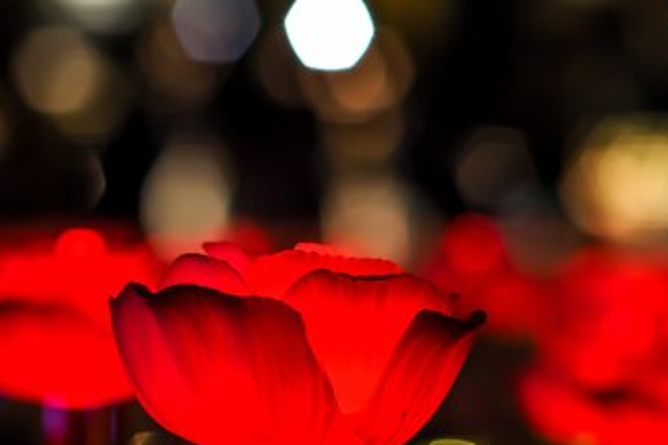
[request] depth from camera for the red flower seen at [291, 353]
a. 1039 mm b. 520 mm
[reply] a
